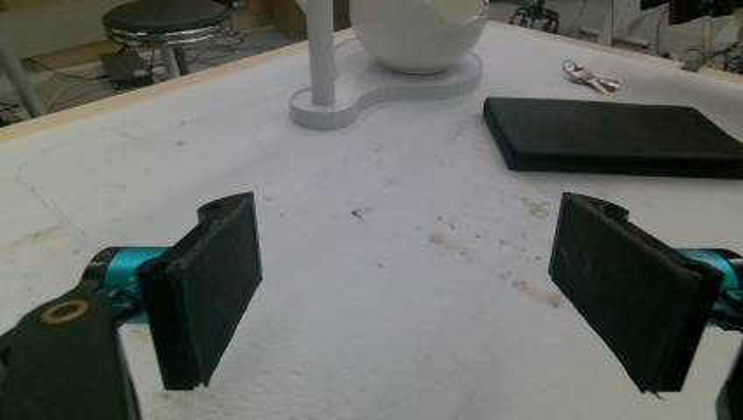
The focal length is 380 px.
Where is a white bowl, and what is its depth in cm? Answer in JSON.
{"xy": [419, 34], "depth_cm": 33.6}
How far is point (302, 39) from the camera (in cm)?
250.0
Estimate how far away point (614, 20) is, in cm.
259.2
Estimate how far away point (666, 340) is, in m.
0.07
